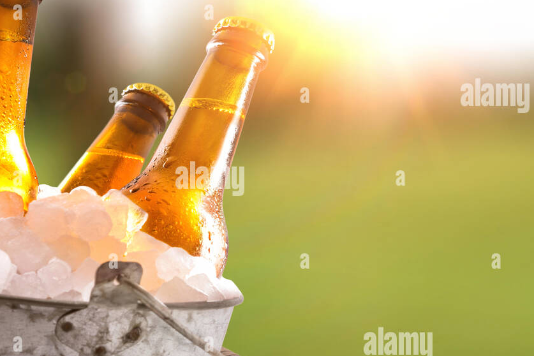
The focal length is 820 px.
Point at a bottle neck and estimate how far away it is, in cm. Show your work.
Position in the image: (213, 110)
Edge pixels: (188, 171), (248, 33)
Apparent size = √((248 - 188)² + (171 - 33)²) = 150 px
Physical size ≈ 7.8 cm
Depth = focal length · physical size / apparent size = 820 · 7.8 / 150 = 42.6 cm
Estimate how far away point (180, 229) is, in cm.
39.9
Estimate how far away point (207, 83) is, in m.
0.43
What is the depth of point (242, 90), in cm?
43.2
